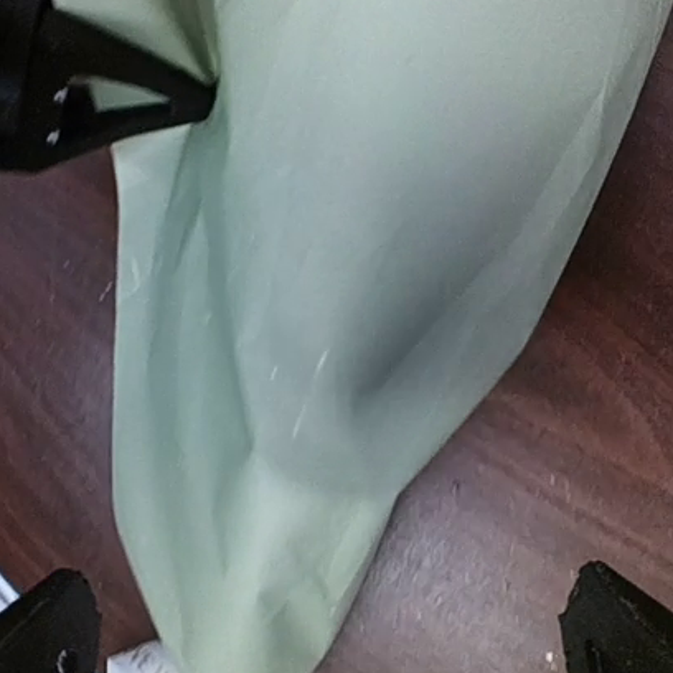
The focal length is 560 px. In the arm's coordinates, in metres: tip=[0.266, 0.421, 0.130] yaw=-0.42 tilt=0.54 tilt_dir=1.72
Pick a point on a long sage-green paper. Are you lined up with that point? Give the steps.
Long sage-green paper: pixel (363, 279)
Where the gripper would land: (422, 466)
Error right in the image ~ 0.000 m
Error up in the image ~ 0.061 m
Image right, in the arm's axes = (cos(yaw), sin(yaw)) = (cos(-0.42), sin(-0.42)) = (0.913, -0.408)
Image up, in the arm's axes = (-sin(yaw), cos(yaw)) = (0.408, 0.913)
Move = error right * image right + error up * image up = 0.000 * (0.913, -0.408) + 0.061 * (0.408, 0.913) = (0.025, 0.056) m
New position = tip + move = (0.266, 0.421) + (0.025, 0.056) = (0.291, 0.477) m
Distance to move = sqrt(0.025**2 + 0.056**2) = 0.061 m
Lined up (within 0.02 m)? 0.061 >= 0.02, so no
